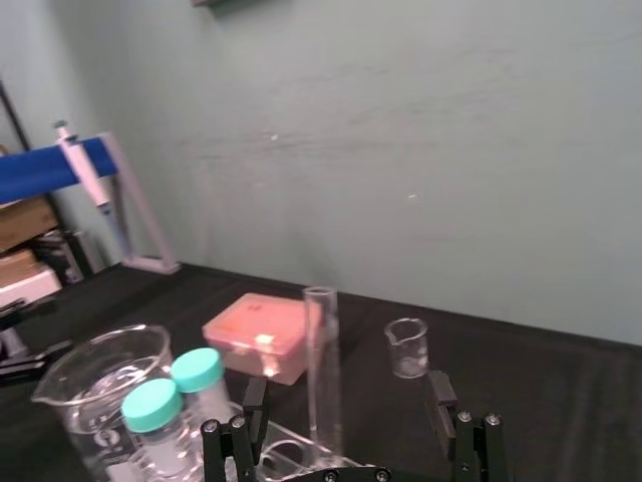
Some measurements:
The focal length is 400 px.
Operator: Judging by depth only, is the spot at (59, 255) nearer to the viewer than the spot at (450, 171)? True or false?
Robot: false
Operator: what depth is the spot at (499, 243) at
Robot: 0.712m
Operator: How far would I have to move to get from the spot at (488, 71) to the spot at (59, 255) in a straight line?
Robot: 1.701m
